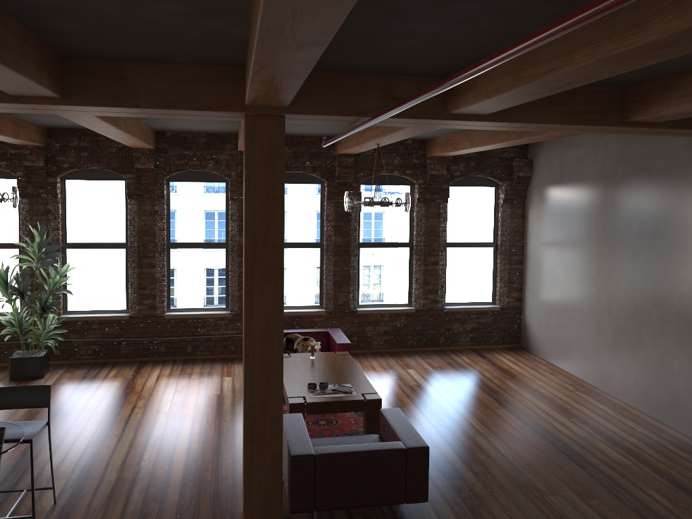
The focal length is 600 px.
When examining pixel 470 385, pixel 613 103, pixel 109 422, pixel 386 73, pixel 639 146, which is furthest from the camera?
pixel 470 385

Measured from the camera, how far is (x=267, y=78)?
3.13m

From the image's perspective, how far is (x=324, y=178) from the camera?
9207 mm

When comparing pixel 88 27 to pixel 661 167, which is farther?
pixel 661 167

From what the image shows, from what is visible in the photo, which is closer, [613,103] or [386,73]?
[386,73]

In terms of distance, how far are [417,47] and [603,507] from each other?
398 centimetres

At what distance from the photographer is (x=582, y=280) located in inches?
326

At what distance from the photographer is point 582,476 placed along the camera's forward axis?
5.42 meters

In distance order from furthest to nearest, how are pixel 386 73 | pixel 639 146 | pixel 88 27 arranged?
pixel 639 146, pixel 386 73, pixel 88 27

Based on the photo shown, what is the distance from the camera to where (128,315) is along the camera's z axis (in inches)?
348

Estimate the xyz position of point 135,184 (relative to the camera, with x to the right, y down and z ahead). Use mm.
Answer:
(-3055, -692, 8687)

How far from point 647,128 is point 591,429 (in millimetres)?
3470

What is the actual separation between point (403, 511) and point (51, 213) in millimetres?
6508

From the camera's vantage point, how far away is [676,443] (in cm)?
618

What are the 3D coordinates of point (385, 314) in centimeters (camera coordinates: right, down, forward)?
(63, 132, 958)

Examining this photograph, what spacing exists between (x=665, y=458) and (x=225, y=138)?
22.4ft

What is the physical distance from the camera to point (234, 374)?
27.3 feet

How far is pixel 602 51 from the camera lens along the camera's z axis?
2.56m

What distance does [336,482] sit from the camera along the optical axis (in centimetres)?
448

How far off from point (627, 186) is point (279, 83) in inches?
220

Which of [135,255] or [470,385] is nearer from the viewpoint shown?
[470,385]

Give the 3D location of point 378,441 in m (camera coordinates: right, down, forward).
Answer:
(0.29, 1.84, 5.25)

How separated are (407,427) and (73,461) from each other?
10.3 ft
